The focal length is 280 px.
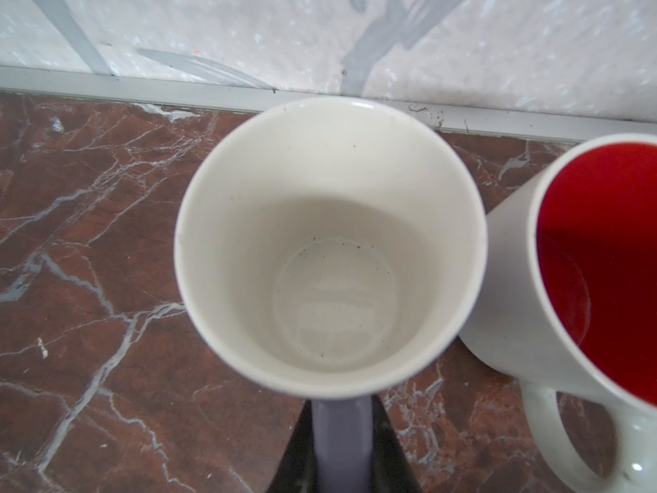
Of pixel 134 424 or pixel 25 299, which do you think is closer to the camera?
pixel 134 424

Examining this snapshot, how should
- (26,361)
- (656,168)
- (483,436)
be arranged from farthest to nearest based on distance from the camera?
(26,361) → (483,436) → (656,168)

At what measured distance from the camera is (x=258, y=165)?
0.099m

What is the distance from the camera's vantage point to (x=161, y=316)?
165 mm

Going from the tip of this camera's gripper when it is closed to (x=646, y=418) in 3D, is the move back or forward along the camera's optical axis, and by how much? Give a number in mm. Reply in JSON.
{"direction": "back", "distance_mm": 18}

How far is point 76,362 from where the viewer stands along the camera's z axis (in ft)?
0.527

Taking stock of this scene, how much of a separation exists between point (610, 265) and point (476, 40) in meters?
0.145

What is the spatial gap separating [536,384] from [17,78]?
0.398 meters

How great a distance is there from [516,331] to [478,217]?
0.047 meters

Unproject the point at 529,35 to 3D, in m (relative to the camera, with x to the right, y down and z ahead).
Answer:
(0.124, -0.121, 0.166)

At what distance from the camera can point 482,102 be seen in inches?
8.26

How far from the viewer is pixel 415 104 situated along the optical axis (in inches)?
8.40

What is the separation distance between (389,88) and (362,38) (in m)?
0.041

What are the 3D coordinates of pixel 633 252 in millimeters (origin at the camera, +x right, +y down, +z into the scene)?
(138, 2, 120)

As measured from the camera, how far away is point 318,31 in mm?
183

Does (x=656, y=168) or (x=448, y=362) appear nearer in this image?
(x=656, y=168)

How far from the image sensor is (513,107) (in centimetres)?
21.1

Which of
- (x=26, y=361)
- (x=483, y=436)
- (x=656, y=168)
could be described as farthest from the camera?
(x=26, y=361)

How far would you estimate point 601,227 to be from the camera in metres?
0.126

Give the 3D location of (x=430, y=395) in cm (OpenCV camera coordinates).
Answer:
(5.5, 7.5, 14.7)

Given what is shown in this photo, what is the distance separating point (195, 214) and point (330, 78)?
17.6 cm

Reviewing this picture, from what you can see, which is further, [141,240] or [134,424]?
[141,240]

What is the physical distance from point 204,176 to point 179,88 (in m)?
0.188

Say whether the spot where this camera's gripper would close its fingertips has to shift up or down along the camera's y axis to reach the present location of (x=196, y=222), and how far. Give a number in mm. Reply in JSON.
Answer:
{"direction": "up", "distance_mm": 58}

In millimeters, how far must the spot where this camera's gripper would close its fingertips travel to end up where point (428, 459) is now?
84

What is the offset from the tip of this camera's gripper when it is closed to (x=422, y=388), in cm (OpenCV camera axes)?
(4.8, 2.1, 5.4)

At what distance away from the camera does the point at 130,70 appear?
0.758 ft
